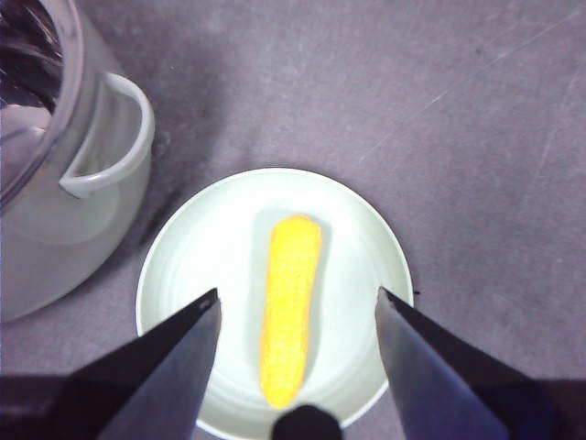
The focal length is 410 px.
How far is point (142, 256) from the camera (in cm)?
33.7
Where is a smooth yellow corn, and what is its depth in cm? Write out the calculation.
Pixel: (296, 238)
Edge pixels: (274, 406), (299, 214)
Size in the image = √((299 − 274)² + (406 − 214)²) = 194 px
Physical size ≈ 13.5 cm
Depth = focal length × physical size / size in the image = 410 × 13.5 / 194 = 28.5 cm
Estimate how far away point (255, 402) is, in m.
0.301
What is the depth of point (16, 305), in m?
0.267
